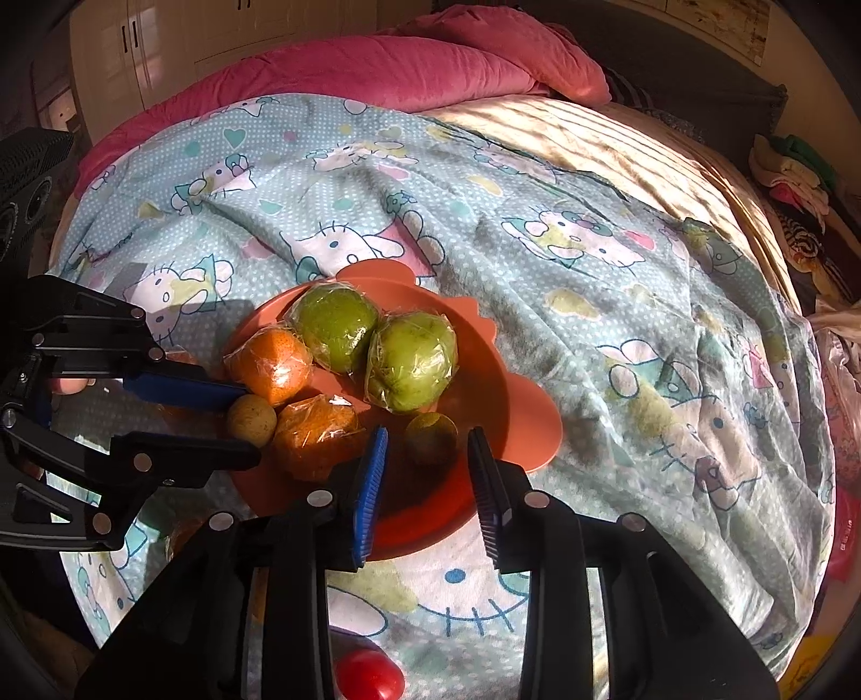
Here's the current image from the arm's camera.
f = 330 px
Verify: width of the green fruit seen at column 414, row 348 > 2cm?
=> Yes
What distance separates the orange plate seen at column 423, row 506 from the green fruit seen at column 414, row 348? (in centimeters)
=> 6.6cm
